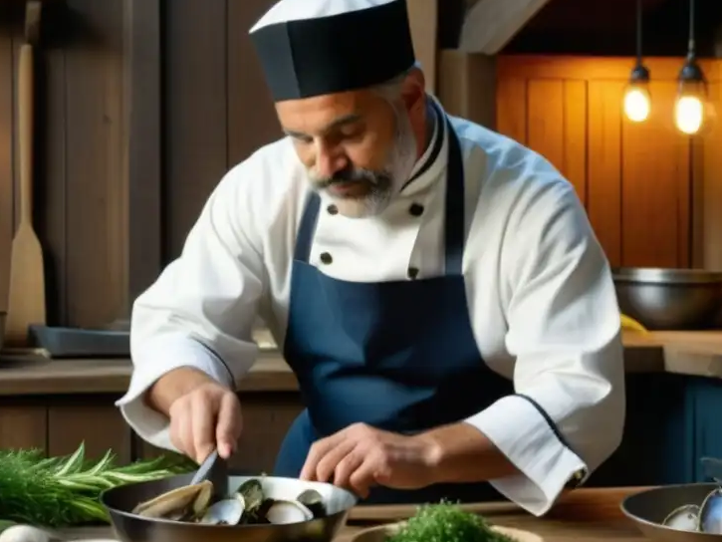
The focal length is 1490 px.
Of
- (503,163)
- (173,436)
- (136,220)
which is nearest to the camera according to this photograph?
(173,436)

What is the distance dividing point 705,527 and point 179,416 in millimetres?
827

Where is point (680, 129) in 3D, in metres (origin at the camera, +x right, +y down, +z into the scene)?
(1.03, -0.46, 4.86)

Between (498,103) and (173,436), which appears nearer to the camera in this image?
(173,436)

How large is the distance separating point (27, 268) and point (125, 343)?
0.60m

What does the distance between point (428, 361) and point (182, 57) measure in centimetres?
236

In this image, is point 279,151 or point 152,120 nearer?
point 279,151

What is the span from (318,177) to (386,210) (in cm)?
27

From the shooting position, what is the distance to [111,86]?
489 cm

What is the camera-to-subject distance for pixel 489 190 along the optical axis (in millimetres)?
2760

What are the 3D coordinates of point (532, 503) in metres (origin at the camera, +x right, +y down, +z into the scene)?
(0.28, 0.38, 2.42)

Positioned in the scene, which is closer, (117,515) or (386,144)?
(117,515)

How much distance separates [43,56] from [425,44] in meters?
1.25

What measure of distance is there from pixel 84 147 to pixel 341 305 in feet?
7.50

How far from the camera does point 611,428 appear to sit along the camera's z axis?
2.46 metres

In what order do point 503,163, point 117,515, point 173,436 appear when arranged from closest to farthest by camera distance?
point 117,515 → point 173,436 → point 503,163

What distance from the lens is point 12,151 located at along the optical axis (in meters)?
4.83

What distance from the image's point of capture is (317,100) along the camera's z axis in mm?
2468

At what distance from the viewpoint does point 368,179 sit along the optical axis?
2532 millimetres

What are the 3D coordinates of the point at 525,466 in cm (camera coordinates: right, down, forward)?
(26, 31, 235)

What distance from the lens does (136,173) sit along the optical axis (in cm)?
481

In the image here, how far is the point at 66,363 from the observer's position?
4.35m

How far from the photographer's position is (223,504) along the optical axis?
2.04m
